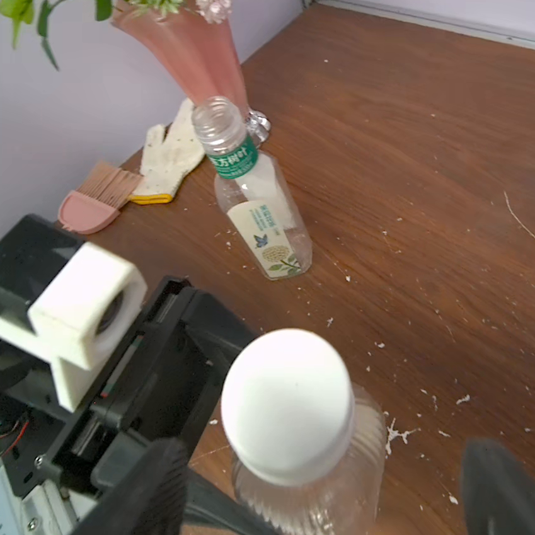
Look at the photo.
### how wide would u say the labelled bottle near <256, 205> is
In cm, please.
6.6 cm

### which is deeper the pink plastic brush or the small round white plastic cap
the pink plastic brush

### What distance separates the labelled bottle near <256, 205> from the camera? In cm, please.
38.9 cm

